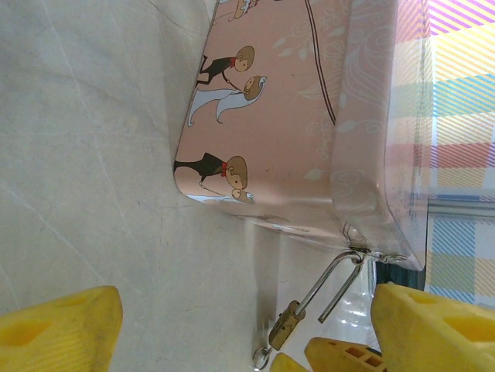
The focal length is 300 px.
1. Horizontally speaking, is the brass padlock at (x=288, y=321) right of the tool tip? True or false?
True
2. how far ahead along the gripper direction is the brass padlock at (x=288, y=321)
Approximately 7.1 cm
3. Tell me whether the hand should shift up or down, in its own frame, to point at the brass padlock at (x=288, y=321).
Down
